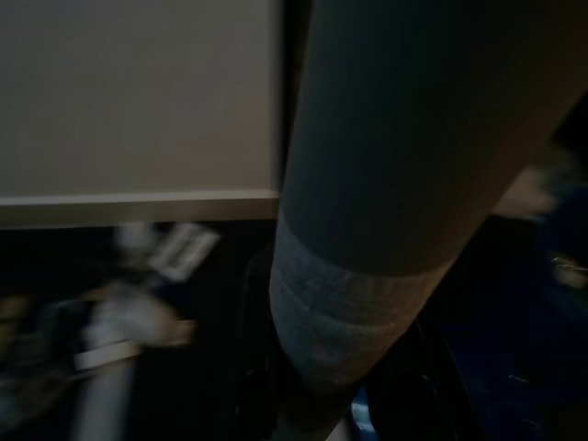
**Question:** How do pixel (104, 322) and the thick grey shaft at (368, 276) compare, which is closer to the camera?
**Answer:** the thick grey shaft at (368, 276)

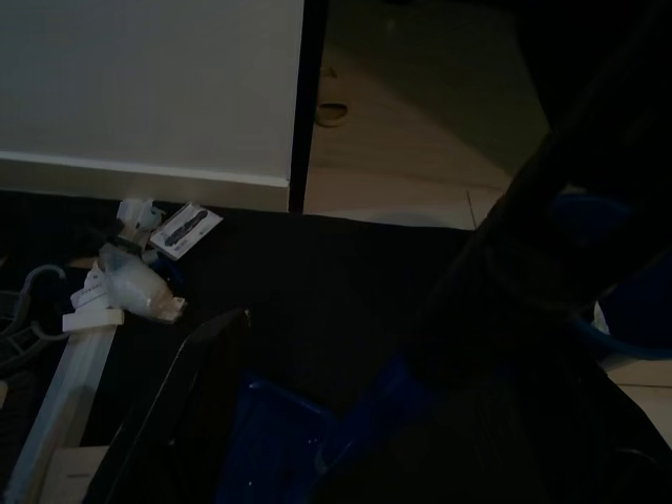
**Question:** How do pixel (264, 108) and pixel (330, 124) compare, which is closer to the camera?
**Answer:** pixel (264, 108)

